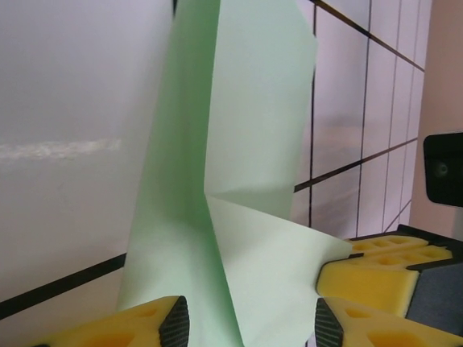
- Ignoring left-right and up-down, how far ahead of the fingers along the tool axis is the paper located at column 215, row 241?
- 0.037 metres
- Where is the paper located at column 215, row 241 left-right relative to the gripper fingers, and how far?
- 0.014 metres to the left
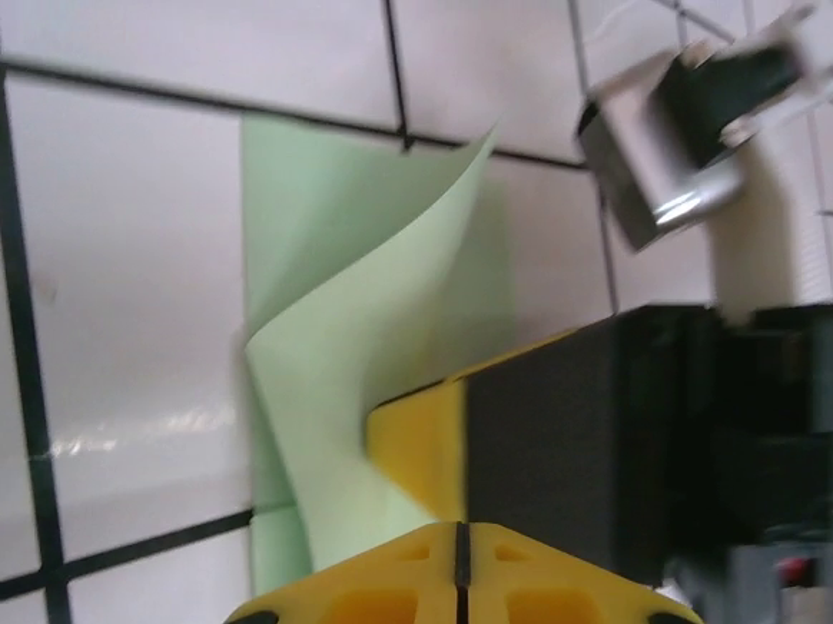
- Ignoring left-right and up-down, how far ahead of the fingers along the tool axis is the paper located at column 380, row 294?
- 0.083 metres
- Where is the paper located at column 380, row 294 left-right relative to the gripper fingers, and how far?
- 0.024 metres to the left
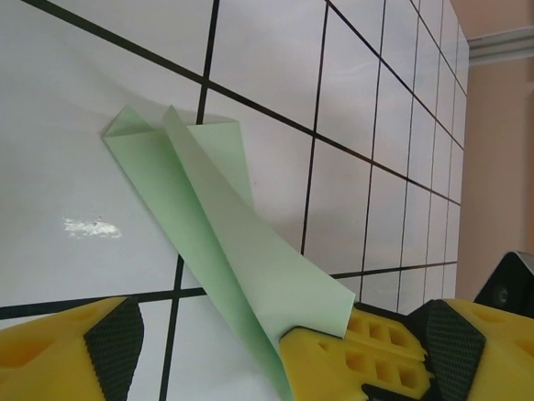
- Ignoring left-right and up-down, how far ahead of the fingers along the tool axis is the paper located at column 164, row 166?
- 0.075 metres
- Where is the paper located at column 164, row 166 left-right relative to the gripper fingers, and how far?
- 0.052 metres to the left
